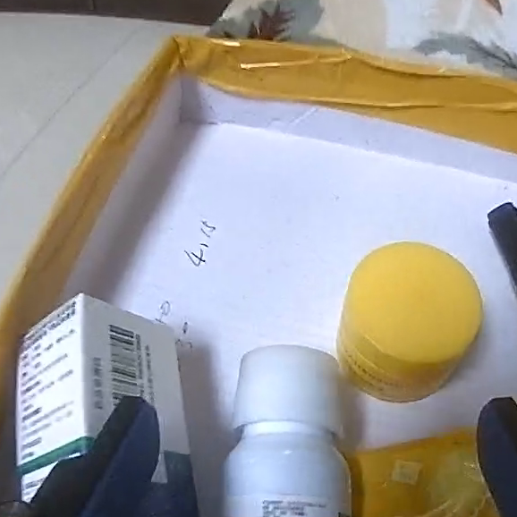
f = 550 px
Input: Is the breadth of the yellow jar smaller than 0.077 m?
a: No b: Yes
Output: b
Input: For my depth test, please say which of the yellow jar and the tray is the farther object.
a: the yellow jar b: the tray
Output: b
